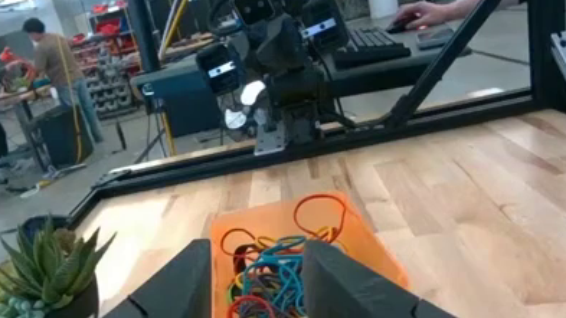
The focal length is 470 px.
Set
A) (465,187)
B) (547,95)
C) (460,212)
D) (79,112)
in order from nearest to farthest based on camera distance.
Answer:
(460,212) < (465,187) < (547,95) < (79,112)

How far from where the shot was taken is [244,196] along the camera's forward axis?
1.582ft

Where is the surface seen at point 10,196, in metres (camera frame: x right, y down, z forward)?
(-1.808, 0.245, 2.866)

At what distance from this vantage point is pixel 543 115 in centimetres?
50.4

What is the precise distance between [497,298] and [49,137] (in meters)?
3.337

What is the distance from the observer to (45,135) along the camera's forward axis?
3101 mm

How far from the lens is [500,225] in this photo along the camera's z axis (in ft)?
1.182

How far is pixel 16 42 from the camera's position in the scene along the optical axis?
3.301m

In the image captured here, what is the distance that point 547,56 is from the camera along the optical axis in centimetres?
62.9

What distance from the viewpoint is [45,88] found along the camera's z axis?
3.180 m

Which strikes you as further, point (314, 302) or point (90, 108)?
point (90, 108)

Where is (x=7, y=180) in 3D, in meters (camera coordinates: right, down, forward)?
(-2.007, 0.153, 3.150)

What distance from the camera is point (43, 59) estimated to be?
3174 mm

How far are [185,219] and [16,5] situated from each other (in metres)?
3.564

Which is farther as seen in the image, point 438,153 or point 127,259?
point 438,153

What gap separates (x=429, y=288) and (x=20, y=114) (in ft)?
11.292

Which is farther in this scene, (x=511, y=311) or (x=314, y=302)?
(x=511, y=311)

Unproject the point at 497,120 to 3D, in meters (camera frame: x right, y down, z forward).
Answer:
(0.230, -0.042, 0.547)

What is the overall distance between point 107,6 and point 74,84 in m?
0.656

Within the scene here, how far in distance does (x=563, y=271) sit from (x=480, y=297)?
54mm

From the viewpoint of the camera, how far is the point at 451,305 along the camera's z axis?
0.982 ft

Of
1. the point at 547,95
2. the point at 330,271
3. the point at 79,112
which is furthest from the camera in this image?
the point at 79,112

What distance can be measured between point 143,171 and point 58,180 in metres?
2.663
